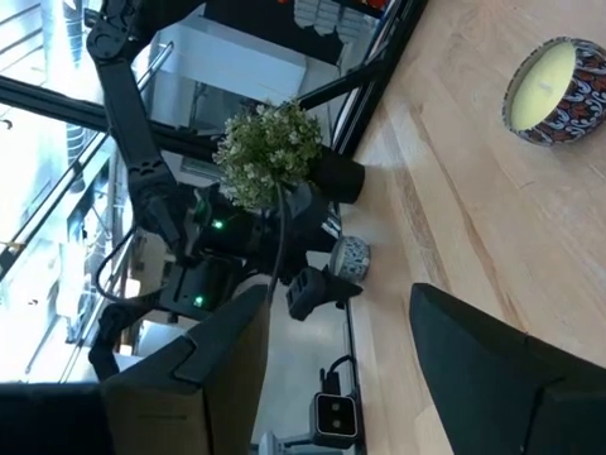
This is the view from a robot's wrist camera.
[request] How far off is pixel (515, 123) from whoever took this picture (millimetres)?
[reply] 269 millimetres
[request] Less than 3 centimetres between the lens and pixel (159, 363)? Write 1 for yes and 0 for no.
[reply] 0
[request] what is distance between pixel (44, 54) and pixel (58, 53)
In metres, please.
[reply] 0.126 metres
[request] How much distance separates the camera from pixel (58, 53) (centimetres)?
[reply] 397.7 centimetres
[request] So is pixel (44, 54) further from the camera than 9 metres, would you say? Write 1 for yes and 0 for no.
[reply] 0
